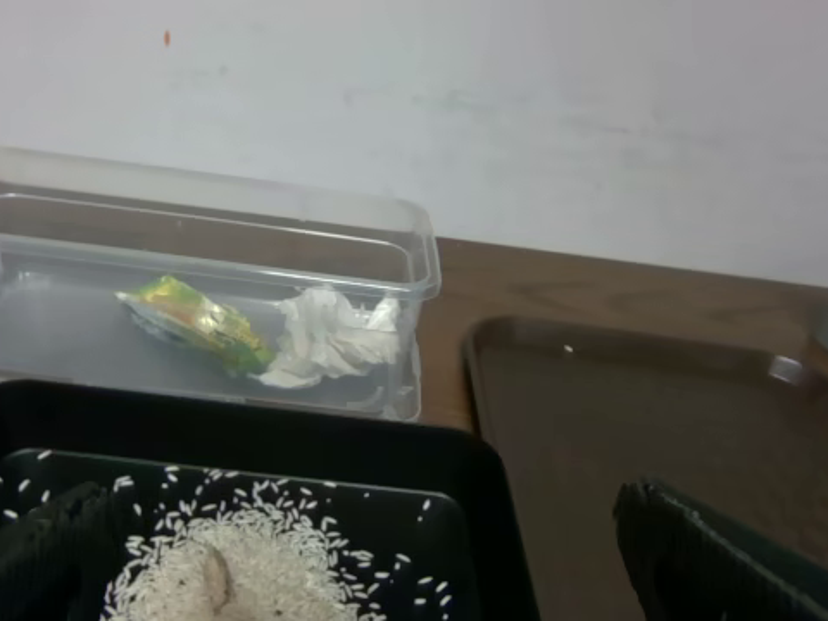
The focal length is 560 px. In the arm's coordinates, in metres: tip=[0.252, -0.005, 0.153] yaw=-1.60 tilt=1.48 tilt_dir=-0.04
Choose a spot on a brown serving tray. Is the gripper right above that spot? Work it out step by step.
Brown serving tray: at (611, 406)
Spot straight below the gripper: below the picture
Offset right in the picture ~ 0.202 m
Offset up in the picture ~ 0.243 m
Picture right, in the arm's axes = (cos(yaw), sin(yaw)) = (cos(-1.60), sin(-1.60)) = (-0.029, -1.000)
Picture up, in the arm's axes = (-sin(yaw), cos(yaw)) = (1.000, -0.029)
Move = offset right * picture right + offset up * picture up = 0.202 * (-0.029, -1.000) + 0.243 * (1.000, -0.029) = (0.237, -0.209) m
New position = tip + move = (0.252, -0.005) + (0.237, -0.209) = (0.489, -0.214) m
Length of the move = sqrt(0.237**2 + (-0.209)**2) = 0.316 m
Lined up (within 0.02 m)? 0.316 >= 0.02, so no
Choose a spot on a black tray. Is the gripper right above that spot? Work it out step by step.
Black tray: at (116, 432)
Spot straight below the gripper: below the picture
Offset right in the picture ~ -0.112 m
Offset up in the picture ~ 0.158 m
Picture right, in the arm's axes = (cos(yaw), sin(yaw)) = (cos(-1.60), sin(-1.60)) = (-0.029, -1.000)
Picture up, in the arm's axes = (-sin(yaw), cos(yaw)) = (1.000, -0.029)
Move = offset right * picture right + offset up * picture up = -0.112 * (-0.029, -1.000) + 0.158 * (1.000, -0.029) = (0.161, 0.107) m
New position = tip + move = (0.252, -0.005) + (0.161, 0.107) = (0.413, 0.102) m
Length of the move = sqrt(0.161**2 + 0.107**2) = 0.193 m
Lined up (within 0.02 m)? 0.193 >= 0.02, so no
